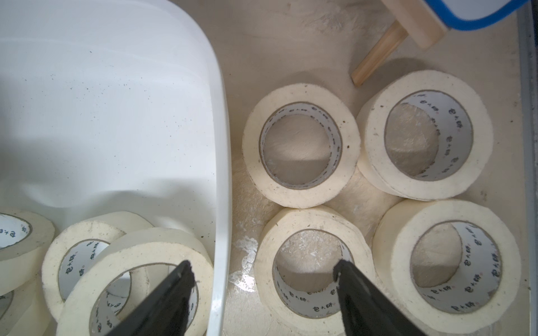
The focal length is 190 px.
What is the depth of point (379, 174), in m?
0.181
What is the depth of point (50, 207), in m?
0.237
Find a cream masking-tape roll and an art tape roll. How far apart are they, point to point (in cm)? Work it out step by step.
Cream masking-tape roll: pixel (460, 306), depth: about 18.2 cm
Art tape roll: pixel (307, 99), depth: about 18.6 cm
Offset across the image: about 23.8 cm
Depth offset = 18.6 - 18.2 = 0.4 cm
Distance = sqrt(offset across the image^2 + depth offset^2) = sqrt(23.8^2 + 0.4^2) = 23.8 cm
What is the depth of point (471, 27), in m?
0.125
